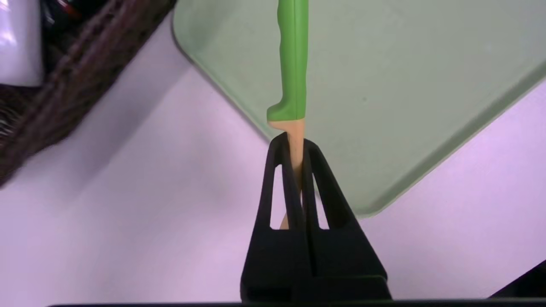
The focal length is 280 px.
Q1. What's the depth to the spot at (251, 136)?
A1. 270 mm

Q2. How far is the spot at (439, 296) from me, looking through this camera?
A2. 270 mm

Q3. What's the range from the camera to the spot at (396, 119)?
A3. 250 mm

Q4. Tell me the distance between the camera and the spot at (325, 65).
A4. 250 mm

